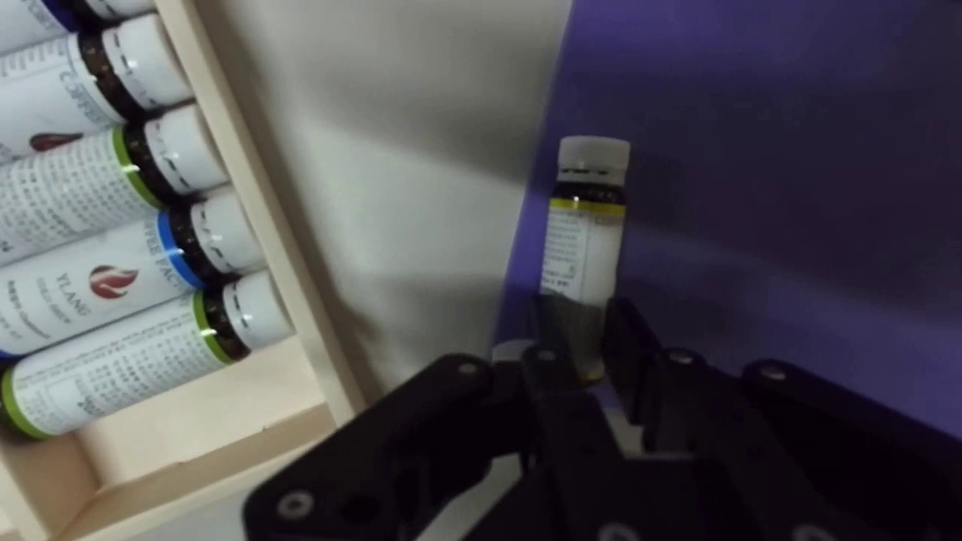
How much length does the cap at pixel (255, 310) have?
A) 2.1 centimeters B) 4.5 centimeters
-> A
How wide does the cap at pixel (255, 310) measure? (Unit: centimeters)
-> 1.4 centimeters
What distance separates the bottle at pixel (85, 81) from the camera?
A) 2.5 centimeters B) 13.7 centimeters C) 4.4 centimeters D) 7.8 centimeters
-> B
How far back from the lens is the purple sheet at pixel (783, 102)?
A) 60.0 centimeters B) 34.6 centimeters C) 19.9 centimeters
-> C
